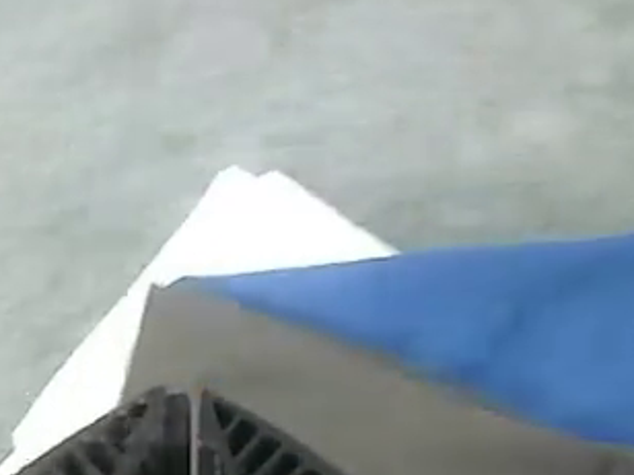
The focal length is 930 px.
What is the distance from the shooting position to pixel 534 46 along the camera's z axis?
31.1 cm

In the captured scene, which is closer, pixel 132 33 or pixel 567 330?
pixel 567 330

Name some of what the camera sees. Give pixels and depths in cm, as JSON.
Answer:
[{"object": "blue shirt", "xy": [569, 315], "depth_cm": 25.8}]

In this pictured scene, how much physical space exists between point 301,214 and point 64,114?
0.262 ft

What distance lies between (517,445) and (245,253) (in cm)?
9.4

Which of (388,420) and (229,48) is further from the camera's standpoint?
(229,48)

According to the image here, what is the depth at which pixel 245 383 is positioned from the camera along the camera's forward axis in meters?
0.248

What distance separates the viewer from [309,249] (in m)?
0.280

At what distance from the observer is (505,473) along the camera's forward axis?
24.4 centimetres

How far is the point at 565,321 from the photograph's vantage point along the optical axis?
0.258 m

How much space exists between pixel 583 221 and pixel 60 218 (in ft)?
0.530

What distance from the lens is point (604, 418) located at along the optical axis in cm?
25.2

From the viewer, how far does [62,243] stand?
10.91 inches

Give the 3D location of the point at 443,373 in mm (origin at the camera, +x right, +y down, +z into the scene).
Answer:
(34, 37, 253)

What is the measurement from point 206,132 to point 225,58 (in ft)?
0.083

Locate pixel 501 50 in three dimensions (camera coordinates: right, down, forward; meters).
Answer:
(0.059, -0.060, 0.309)

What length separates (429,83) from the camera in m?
0.304
